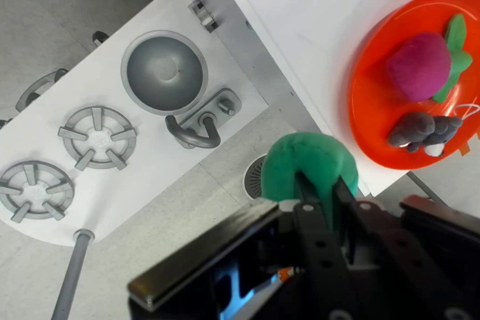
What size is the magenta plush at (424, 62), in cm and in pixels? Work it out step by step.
Actual size ≈ 5.5 cm
Endpoints: (398, 88), (445, 43)
Size in pixels = √((445 − 398)² + (88 − 43)²) = 65 px
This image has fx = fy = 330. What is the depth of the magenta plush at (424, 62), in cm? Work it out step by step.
Depth = focal length × actual size / size in pixels = 330 × 5.5 / 65 = 27.9 cm
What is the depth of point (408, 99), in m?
0.306
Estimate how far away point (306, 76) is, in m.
0.308
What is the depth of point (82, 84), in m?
0.605
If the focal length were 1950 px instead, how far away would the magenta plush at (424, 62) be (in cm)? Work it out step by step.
Depth = focal length × actual size / size in pixels = 1950 × 5.5 / 65 = 165.0 cm
